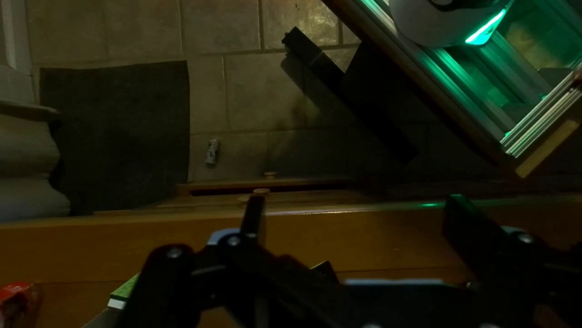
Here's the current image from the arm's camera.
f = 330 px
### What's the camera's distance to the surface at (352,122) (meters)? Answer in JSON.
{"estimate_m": 1.300}

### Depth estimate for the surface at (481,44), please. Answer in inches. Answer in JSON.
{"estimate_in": 19.7}

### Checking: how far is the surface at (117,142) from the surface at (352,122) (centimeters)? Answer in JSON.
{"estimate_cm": 92.3}

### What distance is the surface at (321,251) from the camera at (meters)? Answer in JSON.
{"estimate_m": 0.454}

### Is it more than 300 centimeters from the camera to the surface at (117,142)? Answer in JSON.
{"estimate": false}

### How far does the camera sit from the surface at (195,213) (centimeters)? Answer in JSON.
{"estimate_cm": 46.5}

